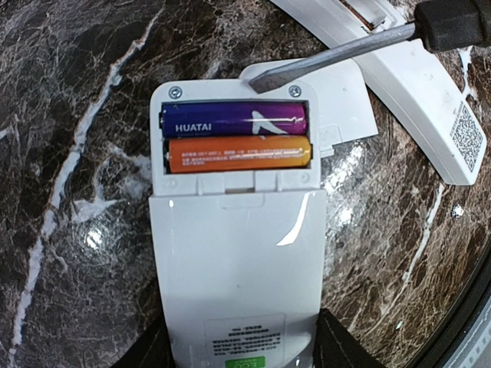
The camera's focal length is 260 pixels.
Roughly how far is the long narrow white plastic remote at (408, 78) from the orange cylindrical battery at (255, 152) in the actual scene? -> 0.076 meters
